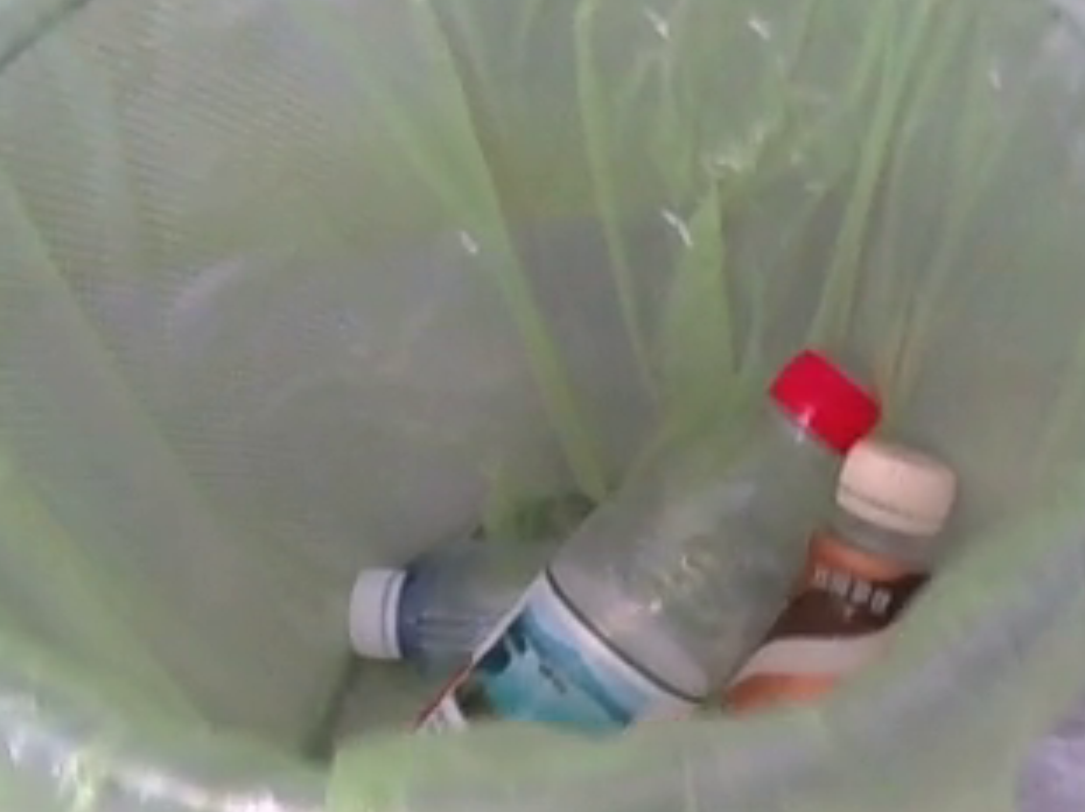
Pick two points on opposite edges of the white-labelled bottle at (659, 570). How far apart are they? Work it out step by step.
True span ≈ 6.3 cm
Endpoints: (592, 515), (751, 647)
Apparent span = √((751 - 592)² + (647 - 515)²) = 207 px
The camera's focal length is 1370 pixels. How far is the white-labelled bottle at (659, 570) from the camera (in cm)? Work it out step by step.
Distance = focal length · true span / apparent span = 1370 · 6.3 / 207 = 41.7 cm
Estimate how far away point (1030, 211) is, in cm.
29.5
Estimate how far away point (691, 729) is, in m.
0.187
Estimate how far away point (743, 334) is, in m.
0.434
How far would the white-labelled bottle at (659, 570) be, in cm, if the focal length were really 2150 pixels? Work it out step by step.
Distance = focal length · true span / apparent span = 2150 · 6.3 / 207 = 65.4 cm
